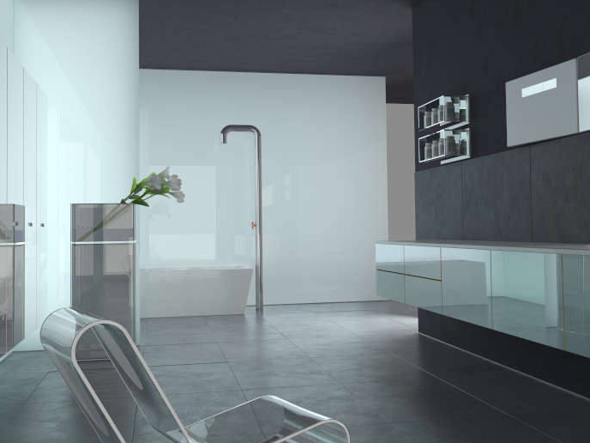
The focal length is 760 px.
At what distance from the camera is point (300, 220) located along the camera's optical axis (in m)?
12.5

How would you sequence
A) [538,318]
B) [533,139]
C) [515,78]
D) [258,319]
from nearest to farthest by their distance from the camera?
[538,318], [533,139], [515,78], [258,319]

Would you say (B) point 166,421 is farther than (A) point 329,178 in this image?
No

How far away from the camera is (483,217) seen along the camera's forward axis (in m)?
6.89

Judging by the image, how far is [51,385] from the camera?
6.27m

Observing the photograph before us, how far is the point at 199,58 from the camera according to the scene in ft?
37.4

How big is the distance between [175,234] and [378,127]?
379 centimetres

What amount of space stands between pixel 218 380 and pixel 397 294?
1.89 meters

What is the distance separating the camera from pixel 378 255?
7700 millimetres

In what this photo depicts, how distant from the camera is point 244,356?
7395mm

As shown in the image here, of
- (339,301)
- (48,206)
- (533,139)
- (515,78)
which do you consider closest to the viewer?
(533,139)

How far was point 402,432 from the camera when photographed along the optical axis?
454cm

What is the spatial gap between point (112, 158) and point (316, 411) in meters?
4.20

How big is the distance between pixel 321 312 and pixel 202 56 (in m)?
4.15

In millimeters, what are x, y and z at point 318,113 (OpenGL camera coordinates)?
(392, 1781, -12524)

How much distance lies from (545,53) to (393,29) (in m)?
4.24

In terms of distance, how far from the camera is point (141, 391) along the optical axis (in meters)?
3.46

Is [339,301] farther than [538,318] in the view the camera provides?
Yes

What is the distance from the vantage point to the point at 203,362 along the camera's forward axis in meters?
7.12

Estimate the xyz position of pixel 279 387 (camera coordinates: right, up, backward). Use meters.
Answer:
(-0.12, -1.28, -5.92)

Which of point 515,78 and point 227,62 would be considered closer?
point 515,78

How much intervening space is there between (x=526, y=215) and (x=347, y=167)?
6665 millimetres

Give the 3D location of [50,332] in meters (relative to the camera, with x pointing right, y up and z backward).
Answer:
(-1.05, -0.48, -3.36)
